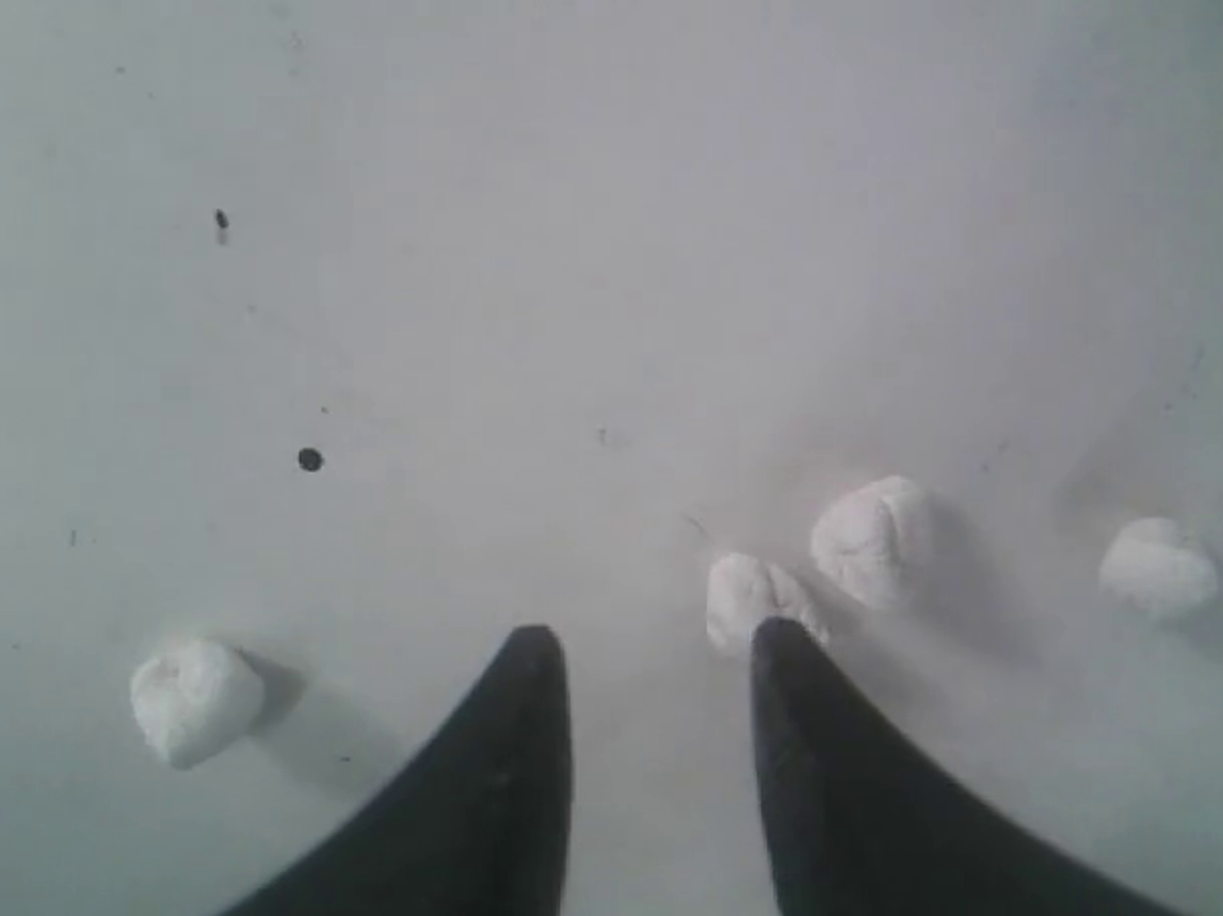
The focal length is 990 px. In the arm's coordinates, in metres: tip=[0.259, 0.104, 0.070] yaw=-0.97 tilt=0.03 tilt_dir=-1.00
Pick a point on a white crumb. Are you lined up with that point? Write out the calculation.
White crumb: pixel (748, 597)
Where the gripper would land: (634, 504)
Error right in the image ≈ 0.021 m
Error up in the image ≈ -0.018 m
Image right, in the arm's axes = (cos(yaw), sin(yaw)) = (cos(-0.97), sin(-0.97)) = (0.565, -0.825)
Image up, in the arm's axes = (-sin(yaw), cos(yaw)) = (0.825, 0.565)
Move = error right × image right + error up × image up = 0.021 × (0.565, -0.825) + (-0.018) × (0.825, 0.565) = (-0.003, -0.027) m
Target = tip + move = (0.259, 0.104) + (-0.003, -0.027) = (0.256, 0.077) m
Length of the move = √((-0.003)² + (-0.027)²) = 0.027 m
Lined up (within 0.02 m)? 0.027 ≥ 0.02, so no
